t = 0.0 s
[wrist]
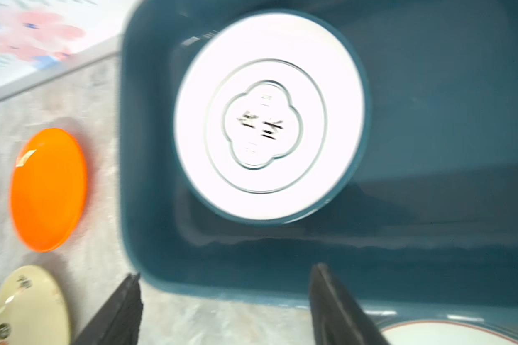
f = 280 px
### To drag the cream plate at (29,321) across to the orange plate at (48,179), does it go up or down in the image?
up

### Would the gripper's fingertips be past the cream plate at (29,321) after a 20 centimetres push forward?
yes

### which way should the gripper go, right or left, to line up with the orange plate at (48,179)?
left

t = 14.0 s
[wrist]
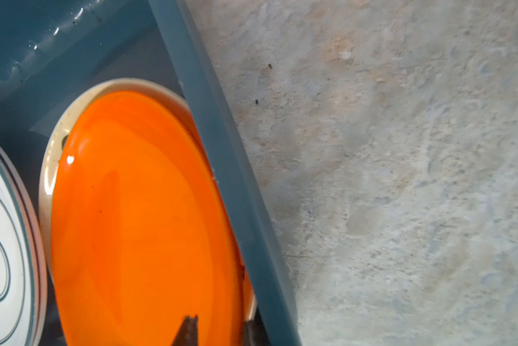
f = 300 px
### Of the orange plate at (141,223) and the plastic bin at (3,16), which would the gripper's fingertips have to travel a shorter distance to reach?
orange plate

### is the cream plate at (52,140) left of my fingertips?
yes

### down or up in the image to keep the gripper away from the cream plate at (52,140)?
down

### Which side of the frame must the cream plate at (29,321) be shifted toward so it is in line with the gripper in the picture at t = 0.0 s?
right

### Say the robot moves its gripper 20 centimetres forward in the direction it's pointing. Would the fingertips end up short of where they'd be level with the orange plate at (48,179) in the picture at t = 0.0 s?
yes

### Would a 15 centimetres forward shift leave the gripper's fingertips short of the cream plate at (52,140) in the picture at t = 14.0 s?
no

